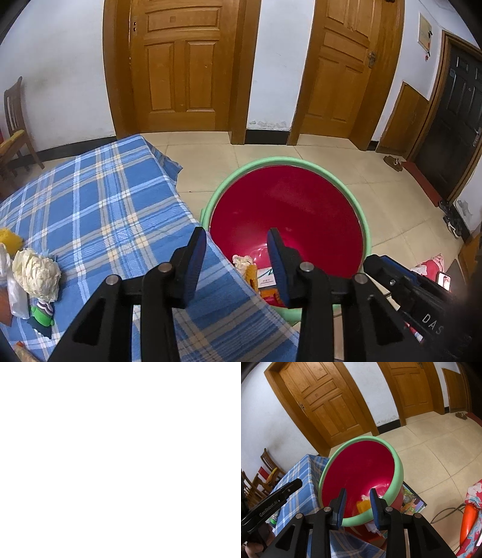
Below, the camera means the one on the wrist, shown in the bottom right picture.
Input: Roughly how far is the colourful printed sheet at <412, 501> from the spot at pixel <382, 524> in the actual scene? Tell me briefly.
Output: Roughly 13.8 inches in a straight line.
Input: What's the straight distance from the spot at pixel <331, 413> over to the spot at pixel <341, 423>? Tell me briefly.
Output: About 9.1 inches, straight-line.
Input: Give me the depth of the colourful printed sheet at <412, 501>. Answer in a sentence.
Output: The camera is 13.0 inches from the colourful printed sheet at <412, 501>.
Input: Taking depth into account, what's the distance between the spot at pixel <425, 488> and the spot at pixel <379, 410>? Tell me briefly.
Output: About 40.2 inches, straight-line.
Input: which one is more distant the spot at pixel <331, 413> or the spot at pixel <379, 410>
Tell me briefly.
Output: the spot at pixel <331, 413>
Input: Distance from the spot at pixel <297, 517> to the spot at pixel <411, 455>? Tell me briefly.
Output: Around 37.9 inches, point to point.
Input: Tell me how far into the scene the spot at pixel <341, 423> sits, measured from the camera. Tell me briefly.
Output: 55.2 inches or so.
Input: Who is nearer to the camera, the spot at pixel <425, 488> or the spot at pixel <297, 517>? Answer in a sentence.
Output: The spot at pixel <297, 517> is closer to the camera.
